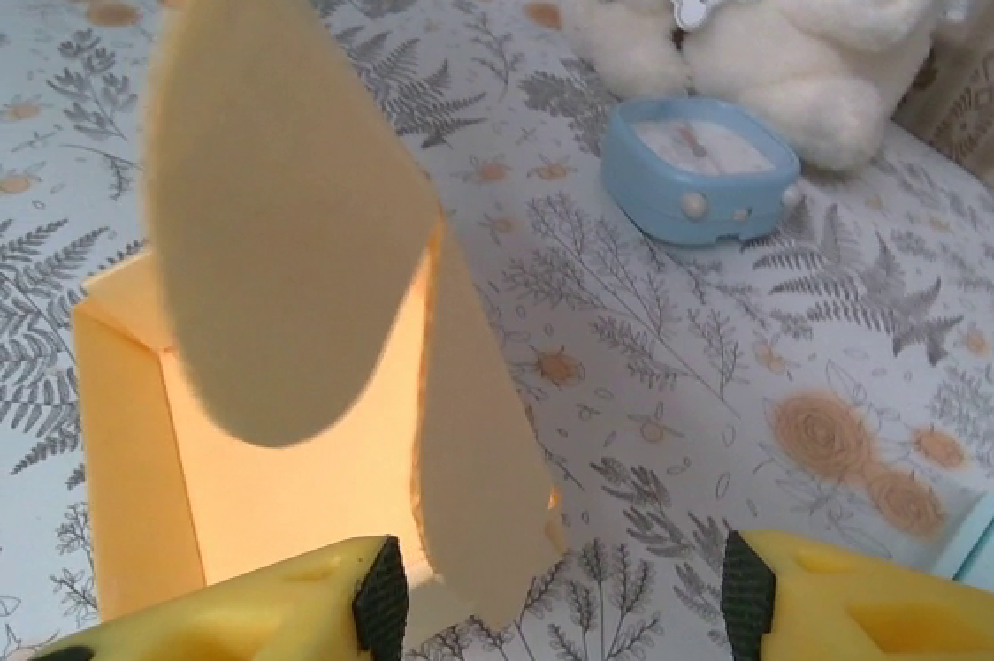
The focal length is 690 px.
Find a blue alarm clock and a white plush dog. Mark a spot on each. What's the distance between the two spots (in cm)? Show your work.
Blue alarm clock: at (692, 167), depth ≈ 35.5 cm
White plush dog: at (823, 52), depth ≈ 37.8 cm
Difference in the image plane ≈ 10.3 cm
Depth difference = 37.8 - 35.5 = 2.3 cm
Distance = √(difference in the image plane² + depth difference²) = √(10.3² + 2.3²) = 10.6 cm
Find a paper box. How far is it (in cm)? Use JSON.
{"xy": [267, 462], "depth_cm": 22.9}
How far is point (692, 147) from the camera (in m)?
0.370
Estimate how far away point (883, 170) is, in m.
0.452
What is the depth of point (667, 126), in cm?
38.3
